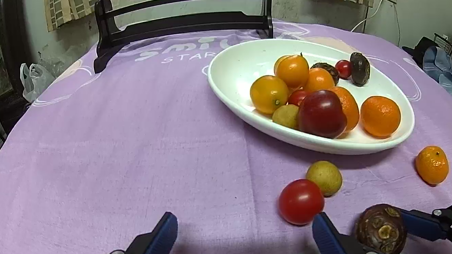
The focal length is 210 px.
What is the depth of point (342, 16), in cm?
80.6
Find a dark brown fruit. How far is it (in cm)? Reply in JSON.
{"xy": [381, 230], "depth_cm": 11.0}
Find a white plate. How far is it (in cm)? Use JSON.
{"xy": [233, 70], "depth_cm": 25.3}
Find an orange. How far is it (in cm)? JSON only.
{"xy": [381, 115], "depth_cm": 16.6}
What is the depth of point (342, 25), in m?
0.848
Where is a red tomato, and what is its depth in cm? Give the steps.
Pixel: (301, 198)
Edges: (283, 218), (317, 185)
Span in the image = √((317 − 283)² + (218 − 185)²) = 47 px
Physical span ≈ 3.0 cm
Depth = focal length × physical span / span in the image = 210 × 3.0 / 47 = 13.4 cm
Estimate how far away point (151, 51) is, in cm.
33.4
